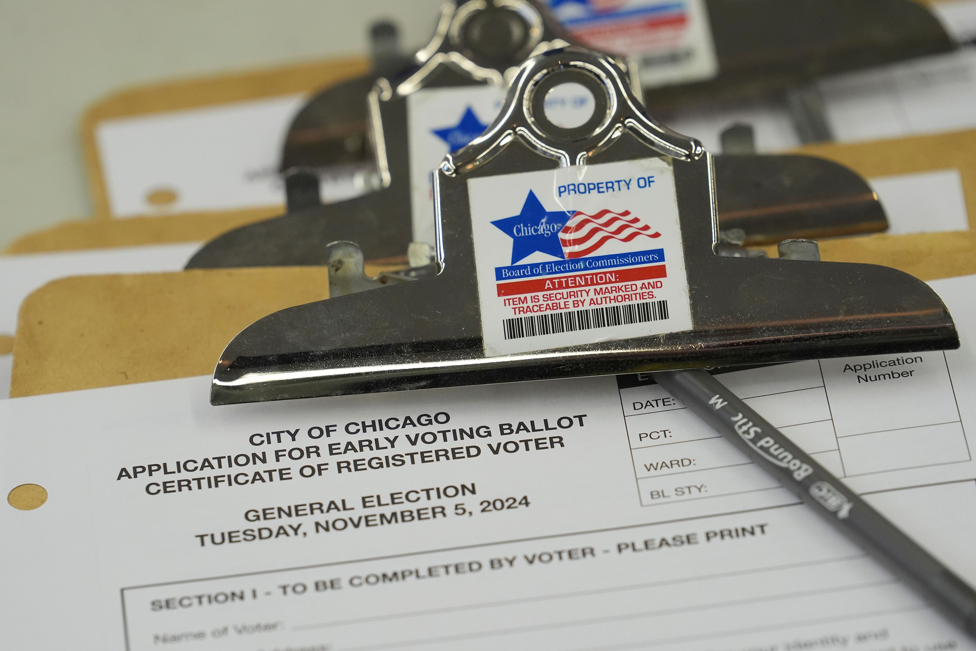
Grasp planning: width of the red white and blue sticker at 578,256?
A: 158 millimetres
B: 81 millimetres
C: 307 millimetres
D: 41 millimetres
D
What size is the metal clipboard clip at 457,287 along its longest edge?
A: 67 millimetres
B: 142 millimetres
C: 301 millimetres
B
How much length does the barcode on sticker at 584,318 have?
A: 33 millimetres
B: 18 millimetres
C: 115 millimetres
D: 62 millimetres
A
